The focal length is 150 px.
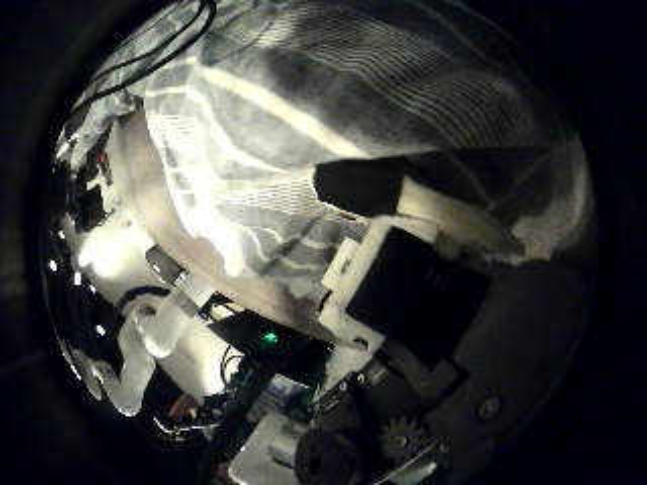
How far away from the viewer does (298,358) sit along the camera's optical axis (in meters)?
0.35

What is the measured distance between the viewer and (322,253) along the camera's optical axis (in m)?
0.08

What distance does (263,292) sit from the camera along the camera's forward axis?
0.15m

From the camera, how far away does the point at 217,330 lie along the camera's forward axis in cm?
38.4

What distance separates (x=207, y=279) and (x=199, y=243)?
0.12 meters

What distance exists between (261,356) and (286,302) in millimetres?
343

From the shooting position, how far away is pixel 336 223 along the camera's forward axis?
67 millimetres

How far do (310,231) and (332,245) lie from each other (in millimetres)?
13

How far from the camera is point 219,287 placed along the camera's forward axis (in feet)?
0.72

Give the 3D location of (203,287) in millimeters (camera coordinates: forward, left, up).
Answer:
(365, 334, -144)

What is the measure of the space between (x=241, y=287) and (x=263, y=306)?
0.121 ft

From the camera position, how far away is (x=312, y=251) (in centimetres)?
8.5

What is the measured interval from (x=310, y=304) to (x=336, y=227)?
0.09m

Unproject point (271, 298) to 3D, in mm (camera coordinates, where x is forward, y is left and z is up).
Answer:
(149, 48, -62)

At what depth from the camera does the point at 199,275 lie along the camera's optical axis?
0.24m

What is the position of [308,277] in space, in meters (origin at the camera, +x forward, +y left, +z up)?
(0.102, 0.007, -0.027)

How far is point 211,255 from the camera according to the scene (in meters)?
0.15
